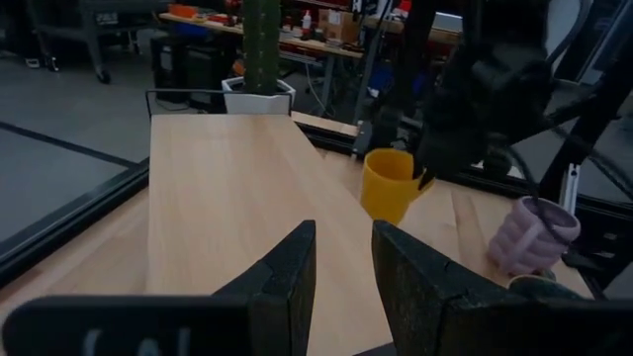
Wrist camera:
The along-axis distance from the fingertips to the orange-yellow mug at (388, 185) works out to 13 inches.
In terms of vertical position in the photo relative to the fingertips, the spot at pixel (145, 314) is further down.
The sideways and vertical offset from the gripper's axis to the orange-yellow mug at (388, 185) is 4 inches right and 4 inches down.
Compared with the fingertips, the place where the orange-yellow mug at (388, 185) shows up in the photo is higher.
